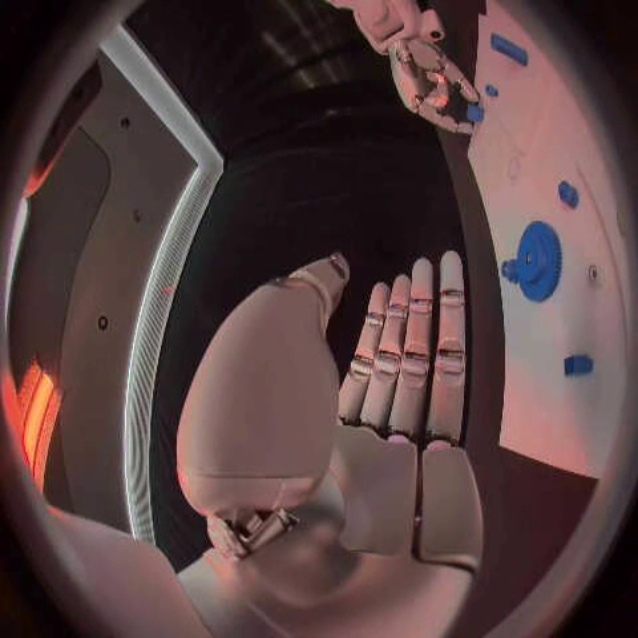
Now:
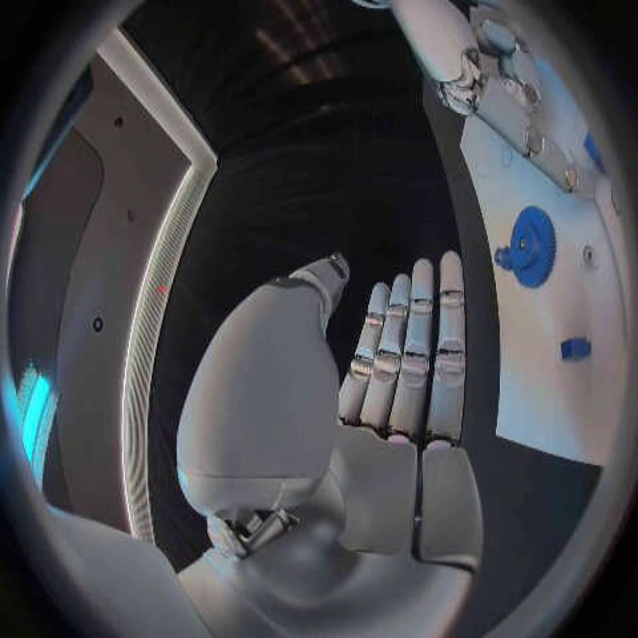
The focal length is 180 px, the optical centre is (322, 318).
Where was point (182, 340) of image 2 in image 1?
[186, 341]
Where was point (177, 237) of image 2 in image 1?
[182, 237]
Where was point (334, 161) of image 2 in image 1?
[340, 165]
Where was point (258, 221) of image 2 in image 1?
[263, 224]
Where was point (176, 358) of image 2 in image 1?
[179, 358]
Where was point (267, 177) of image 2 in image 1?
[273, 180]
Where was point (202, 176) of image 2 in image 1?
[209, 177]
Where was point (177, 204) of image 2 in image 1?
[183, 204]
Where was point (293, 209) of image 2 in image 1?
[298, 212]
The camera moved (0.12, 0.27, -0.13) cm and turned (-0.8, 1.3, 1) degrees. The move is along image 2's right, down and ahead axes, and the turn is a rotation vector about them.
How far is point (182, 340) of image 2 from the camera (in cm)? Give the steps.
Match in image 1: (186, 341)
Lens distortion: too large to triangulate
Depth: about 76.7 cm
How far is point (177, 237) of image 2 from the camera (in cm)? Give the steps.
Match in image 1: (182, 237)
Lens distortion: too large to triangulate
Depth: about 95.1 cm
